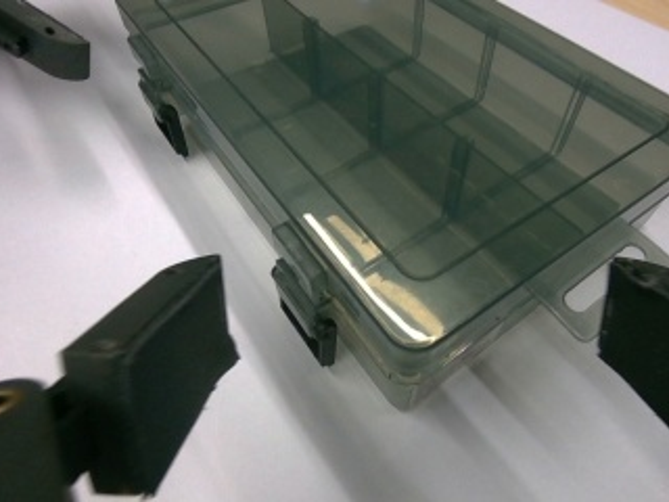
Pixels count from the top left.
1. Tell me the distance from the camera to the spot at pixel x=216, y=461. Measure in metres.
0.132
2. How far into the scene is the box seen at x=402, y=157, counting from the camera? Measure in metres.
0.186
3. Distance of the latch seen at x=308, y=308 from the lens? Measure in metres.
0.125
